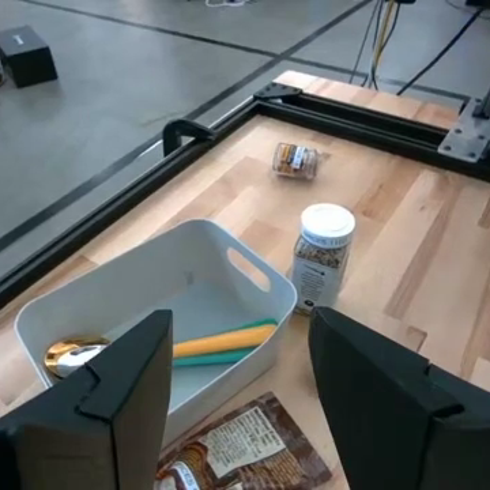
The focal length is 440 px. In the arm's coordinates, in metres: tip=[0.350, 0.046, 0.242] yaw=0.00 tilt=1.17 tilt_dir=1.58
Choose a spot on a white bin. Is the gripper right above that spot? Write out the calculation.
White bin: pixel (176, 274)
Spot straight below the gripper: below the image
Error right in the image ≈ -0.045 m
Error up in the image ≈ 0.236 m
Image right, in the arm's axes = (cos(yaw), sin(yaw)) = (cos(0.00), sin(0.00)) = (1.000, 0.000)
Image up, in the arm's axes = (-sin(yaw), cos(yaw)) = (0.000, 1.000)
Move = error right × image right + error up × image up = -0.045 × (1.000, 0.000) + 0.236 × (0.000, 1.000) = (-0.045, 0.236) m
Target = tip + move = (0.350, 0.046) + (-0.045, 0.236) = (0.305, 0.282) m
Length of the move = √((-0.045)² + 0.236²) = 0.240 m
Lined up (within 0.02 m)? 0.240 ≥ 0.02, so no
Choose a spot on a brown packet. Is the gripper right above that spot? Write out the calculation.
Brown packet: pixel (248, 453)
Spot straight below the gripper: below the image
Error right in the image ≈ 0.015 m
Error up in the image ≈ 0.069 m
Image right, in the arm's axes = (cos(yaw), sin(yaw)) = (cos(0.00), sin(0.00)) = (1.000, 0.000)
Image up, in the arm's axes = (-sin(yaw), cos(yaw)) = (0.000, 1.000)
Move = error right × image right + error up × image up = 0.015 × (1.000, 0.000) + 0.069 × (0.000, 1.000) = (0.015, 0.069) m
Target = tip + move = (0.350, 0.046) + (0.015, 0.069) = (0.365, 0.115) m
Length of the move = √(0.015² + 0.069²) = 0.071 m
Lined up (within 0.02 m)? 0.071 ≥ 0.02, so no
